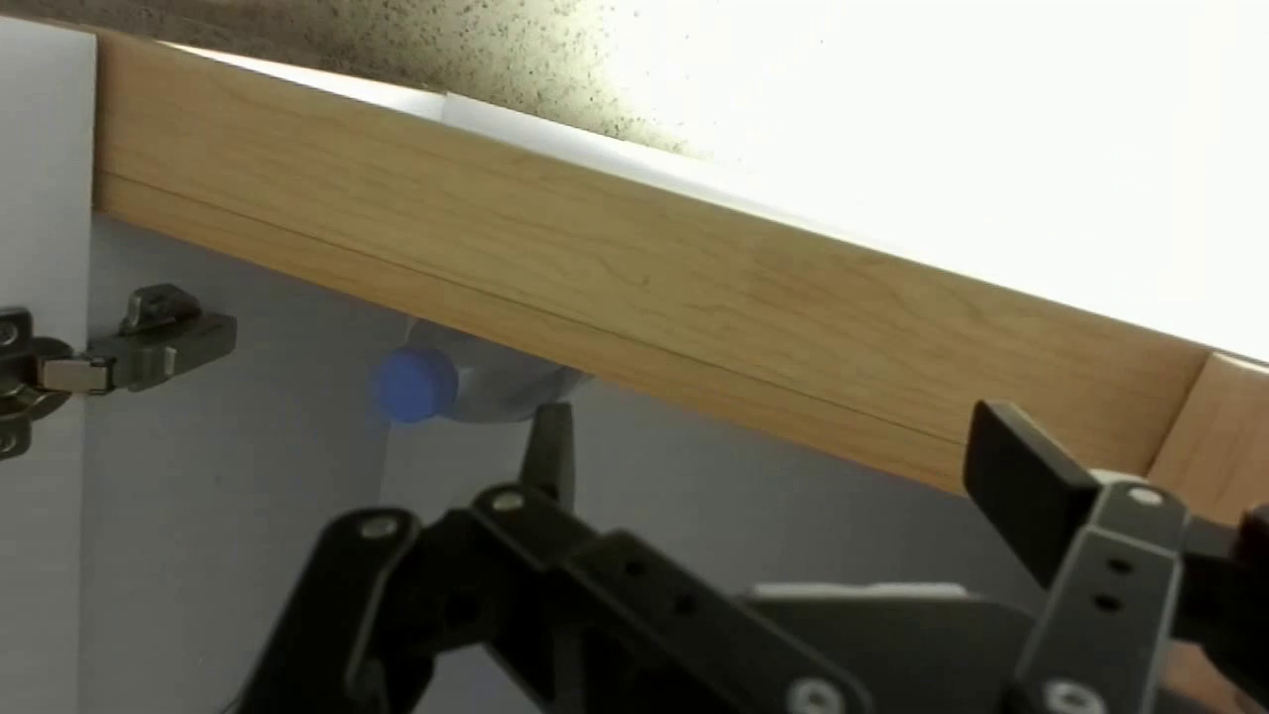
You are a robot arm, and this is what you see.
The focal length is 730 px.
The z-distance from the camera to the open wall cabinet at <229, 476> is 42.1 cm.
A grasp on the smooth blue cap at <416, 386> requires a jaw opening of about 3.3 cm.
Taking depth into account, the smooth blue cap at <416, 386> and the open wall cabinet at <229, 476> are 20.2 cm apart.
